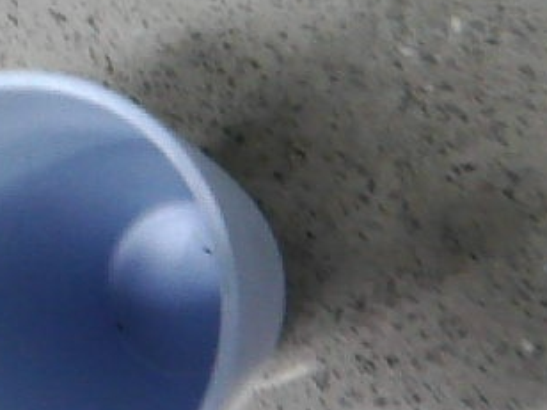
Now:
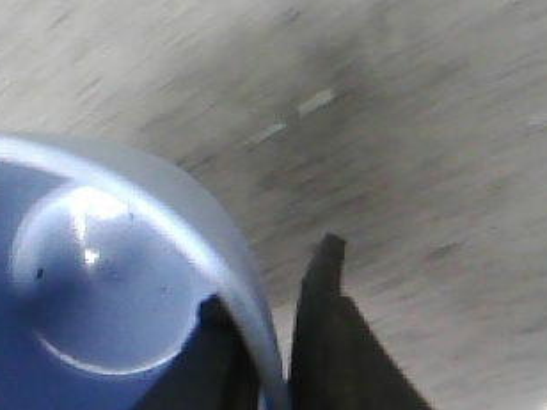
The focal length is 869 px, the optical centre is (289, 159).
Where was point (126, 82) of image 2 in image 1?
out of view
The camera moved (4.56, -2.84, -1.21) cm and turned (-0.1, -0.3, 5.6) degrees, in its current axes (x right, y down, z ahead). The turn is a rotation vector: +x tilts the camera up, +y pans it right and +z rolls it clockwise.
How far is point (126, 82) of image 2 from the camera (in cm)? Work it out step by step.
Same point in image 1: out of view, so can't triangulate
Depth ≈ 26.6 cm
